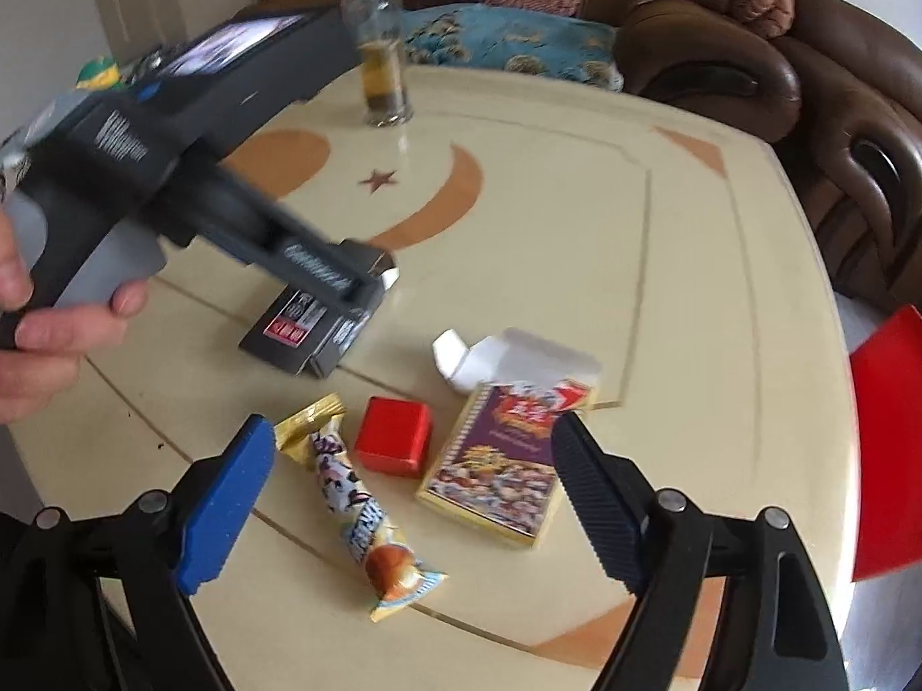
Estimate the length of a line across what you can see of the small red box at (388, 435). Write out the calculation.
Real size ≈ 3.3 cm
Opposite edges: (359, 428), (428, 445)
Size in the image = √((428 − 359)² + (445 − 428)²) = 71 px
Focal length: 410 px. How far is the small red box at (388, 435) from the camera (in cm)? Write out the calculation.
Depth = focal length × real size / size in the image = 410 × 3.3 / 71 = 19.1 cm
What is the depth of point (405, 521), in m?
0.179
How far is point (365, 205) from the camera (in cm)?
34.9
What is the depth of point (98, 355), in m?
0.269
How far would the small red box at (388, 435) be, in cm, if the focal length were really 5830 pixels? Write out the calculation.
Depth = focal length × real size / size in the image = 5830 × 3.3 / 71 = 271.0 cm
